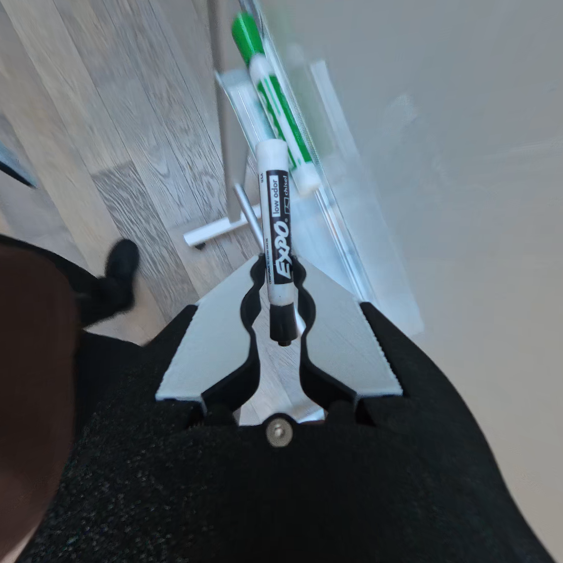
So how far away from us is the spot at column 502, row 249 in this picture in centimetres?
9.0 cm
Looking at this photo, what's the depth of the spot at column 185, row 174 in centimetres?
100.8 cm
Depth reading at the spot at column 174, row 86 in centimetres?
98.9 cm
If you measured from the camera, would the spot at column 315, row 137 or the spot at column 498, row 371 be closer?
the spot at column 498, row 371
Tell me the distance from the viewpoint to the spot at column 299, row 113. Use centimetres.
17.4 cm
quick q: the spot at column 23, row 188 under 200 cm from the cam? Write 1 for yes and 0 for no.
1
